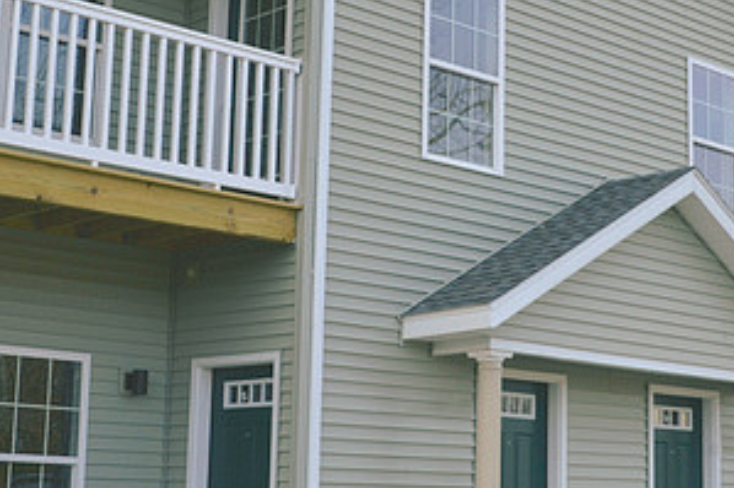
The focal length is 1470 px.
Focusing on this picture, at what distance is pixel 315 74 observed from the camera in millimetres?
11279

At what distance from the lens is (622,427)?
13.4 metres

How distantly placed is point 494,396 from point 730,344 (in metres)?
3.22

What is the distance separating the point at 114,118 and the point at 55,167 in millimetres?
2198

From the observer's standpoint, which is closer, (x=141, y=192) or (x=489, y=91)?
(x=141, y=192)

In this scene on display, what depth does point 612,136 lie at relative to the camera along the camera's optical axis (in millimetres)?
13770

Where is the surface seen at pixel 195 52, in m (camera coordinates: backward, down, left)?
(-10.85, -1.42, 1.27)

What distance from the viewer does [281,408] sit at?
36.3 ft

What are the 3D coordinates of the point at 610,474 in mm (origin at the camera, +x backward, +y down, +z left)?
(-13194, 2073, -2186)

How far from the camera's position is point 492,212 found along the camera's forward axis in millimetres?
12527

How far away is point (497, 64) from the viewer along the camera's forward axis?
12.8 metres

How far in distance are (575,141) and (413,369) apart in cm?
304

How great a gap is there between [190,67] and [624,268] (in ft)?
13.3

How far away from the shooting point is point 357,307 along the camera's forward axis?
37.2ft

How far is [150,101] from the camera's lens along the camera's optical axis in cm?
1218

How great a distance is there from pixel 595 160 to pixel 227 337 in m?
4.04

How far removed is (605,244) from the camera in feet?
39.1

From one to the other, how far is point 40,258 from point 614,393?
17.4 feet

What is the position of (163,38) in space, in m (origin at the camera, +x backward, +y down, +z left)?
(-10.69, -1.51, 1.49)
